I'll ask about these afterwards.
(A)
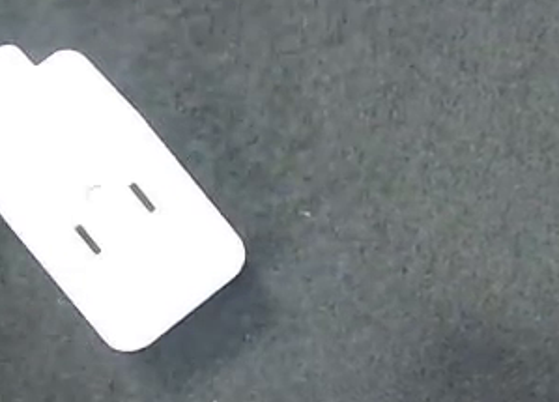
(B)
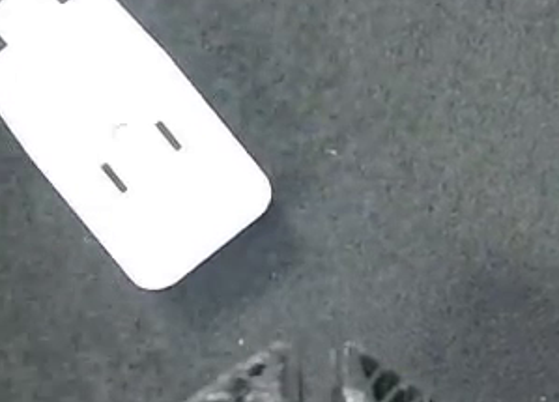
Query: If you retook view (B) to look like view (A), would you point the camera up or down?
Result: Up.
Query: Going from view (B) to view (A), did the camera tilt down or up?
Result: Up.
